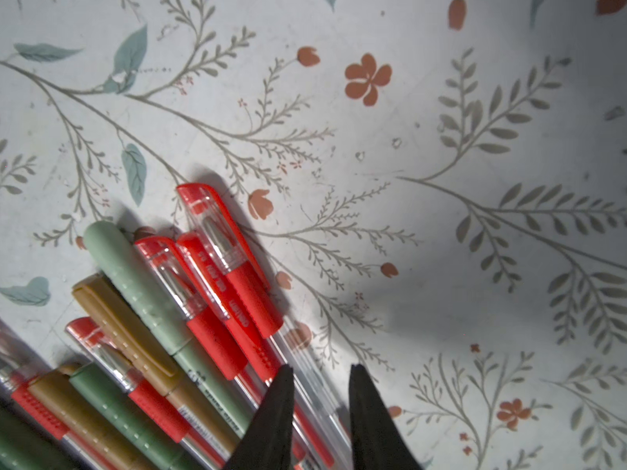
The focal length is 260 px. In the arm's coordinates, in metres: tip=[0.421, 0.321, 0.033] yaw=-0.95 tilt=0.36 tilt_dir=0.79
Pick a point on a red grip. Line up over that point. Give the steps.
Red grip: at (155, 405)
Where the gripper would land: (329, 349)
Error right in the picture ≈ -0.075 m
Error up in the picture ≈ -0.022 m
Picture right, in the arm's axes = (cos(yaw), sin(yaw)) = (cos(-0.95), sin(-0.95)) = (0.582, -0.813)
Picture up, in the arm's axes = (-sin(yaw), cos(yaw)) = (0.813, 0.582)
Move = error right × picture right + error up × picture up = -0.075 × (0.582, -0.813) + (-0.022) × (0.813, 0.582) = (-0.062, 0.048) m
Goal = tip + move = (0.421, 0.321) + (-0.062, 0.048) = (0.359, 0.369) m
Distance to move = √((-0.062)² + 0.048²) = 0.078 m
Lined up to begin with (within 0.02 m)? 0.078 ≥ 0.02, so no
